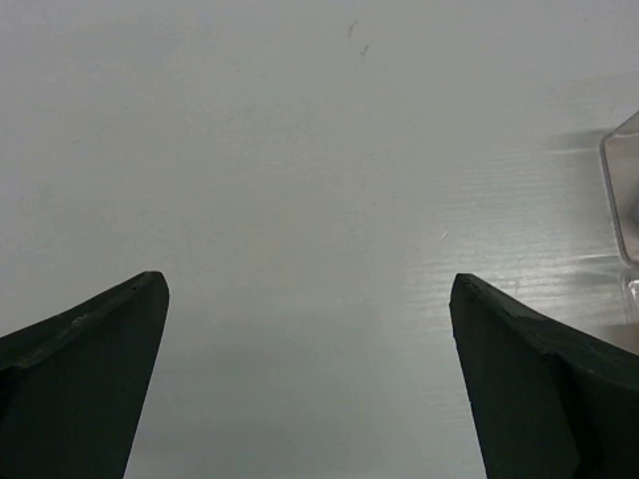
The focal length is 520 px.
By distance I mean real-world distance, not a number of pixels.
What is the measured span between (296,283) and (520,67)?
7.10 inches

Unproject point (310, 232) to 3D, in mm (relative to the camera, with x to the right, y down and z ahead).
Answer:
(-5, -4, 291)

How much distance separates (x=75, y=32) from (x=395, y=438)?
0.311 meters

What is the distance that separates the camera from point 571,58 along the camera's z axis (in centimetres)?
29.4

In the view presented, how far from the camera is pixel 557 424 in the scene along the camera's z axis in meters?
0.081

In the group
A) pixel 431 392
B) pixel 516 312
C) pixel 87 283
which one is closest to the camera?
pixel 516 312

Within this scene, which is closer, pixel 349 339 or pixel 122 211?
pixel 349 339

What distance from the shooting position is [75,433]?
99mm

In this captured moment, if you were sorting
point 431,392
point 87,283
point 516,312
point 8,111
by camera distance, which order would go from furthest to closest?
point 8,111 → point 87,283 → point 431,392 → point 516,312

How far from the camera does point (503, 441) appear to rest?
0.107 m

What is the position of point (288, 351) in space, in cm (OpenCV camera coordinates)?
(-1.7, 6.1, 28.2)

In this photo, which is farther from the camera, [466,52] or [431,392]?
[466,52]

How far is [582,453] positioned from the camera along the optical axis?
0.074 meters

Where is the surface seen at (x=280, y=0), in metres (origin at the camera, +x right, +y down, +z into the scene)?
(-0.024, -0.149, 0.316)

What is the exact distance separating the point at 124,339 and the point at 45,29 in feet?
0.950

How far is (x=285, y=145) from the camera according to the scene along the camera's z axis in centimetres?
30.1

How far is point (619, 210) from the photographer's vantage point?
0.277 meters

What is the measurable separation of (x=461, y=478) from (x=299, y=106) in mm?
222

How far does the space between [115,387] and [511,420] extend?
0.281ft

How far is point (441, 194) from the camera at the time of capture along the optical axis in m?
0.289

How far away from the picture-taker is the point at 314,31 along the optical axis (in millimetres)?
311

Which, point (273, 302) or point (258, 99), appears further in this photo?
point (258, 99)

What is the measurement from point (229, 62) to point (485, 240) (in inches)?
7.27
